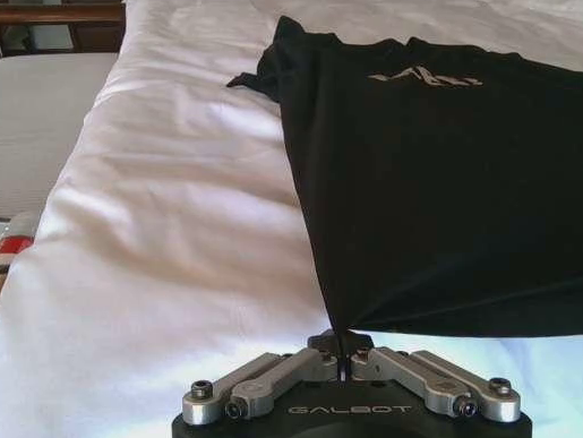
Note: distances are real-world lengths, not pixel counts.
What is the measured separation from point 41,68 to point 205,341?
1.423 metres

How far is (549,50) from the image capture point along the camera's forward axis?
0.862 meters

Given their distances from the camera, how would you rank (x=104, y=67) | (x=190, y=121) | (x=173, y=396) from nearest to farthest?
(x=173, y=396) < (x=190, y=121) < (x=104, y=67)

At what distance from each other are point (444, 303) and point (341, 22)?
38.00 inches

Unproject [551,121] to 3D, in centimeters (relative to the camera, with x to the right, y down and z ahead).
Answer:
(29.3, -11.0, 49.3)

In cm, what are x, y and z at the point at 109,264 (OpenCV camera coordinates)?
(-11.5, 2.9, 28.5)

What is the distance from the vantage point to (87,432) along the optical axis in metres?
0.221

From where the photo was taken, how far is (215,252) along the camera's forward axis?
0.960ft

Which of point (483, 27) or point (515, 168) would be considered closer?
point (515, 168)

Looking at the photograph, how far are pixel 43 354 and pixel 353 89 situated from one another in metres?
0.423

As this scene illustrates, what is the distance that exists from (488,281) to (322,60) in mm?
427

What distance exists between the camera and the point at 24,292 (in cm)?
27.6

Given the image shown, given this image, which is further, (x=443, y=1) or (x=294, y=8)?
(x=443, y=1)

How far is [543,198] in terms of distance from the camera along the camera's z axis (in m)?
0.362

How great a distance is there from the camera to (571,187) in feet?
1.245

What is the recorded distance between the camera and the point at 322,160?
1.269ft

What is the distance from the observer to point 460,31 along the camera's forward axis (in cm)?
98.2
